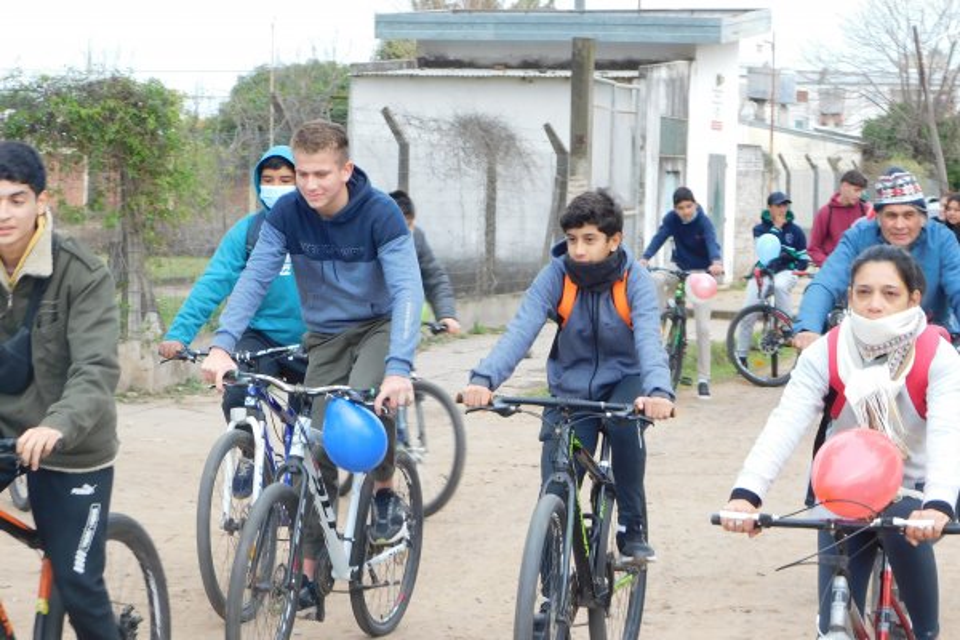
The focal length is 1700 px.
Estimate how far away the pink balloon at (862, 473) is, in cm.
451.6
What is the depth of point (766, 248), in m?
15.71
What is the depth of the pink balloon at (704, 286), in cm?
1430.5
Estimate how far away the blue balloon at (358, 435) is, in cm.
614.1
